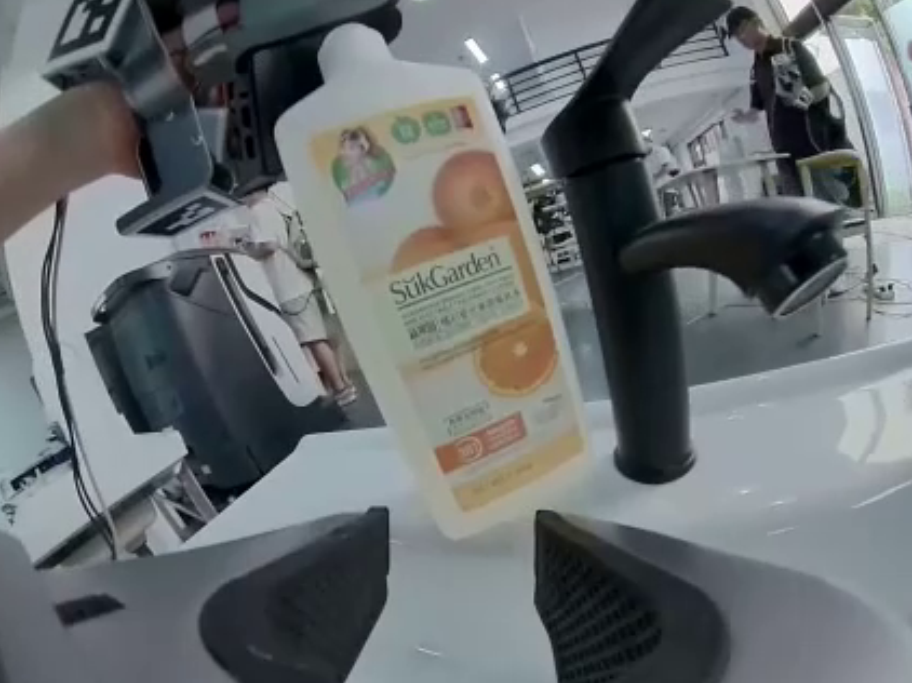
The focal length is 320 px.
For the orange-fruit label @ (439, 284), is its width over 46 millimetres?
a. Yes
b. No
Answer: a
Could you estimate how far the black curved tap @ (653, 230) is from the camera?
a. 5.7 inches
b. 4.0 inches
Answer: b
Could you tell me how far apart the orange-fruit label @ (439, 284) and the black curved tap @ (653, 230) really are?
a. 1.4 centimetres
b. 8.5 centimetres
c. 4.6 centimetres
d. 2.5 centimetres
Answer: b
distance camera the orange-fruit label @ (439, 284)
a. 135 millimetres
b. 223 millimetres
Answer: a
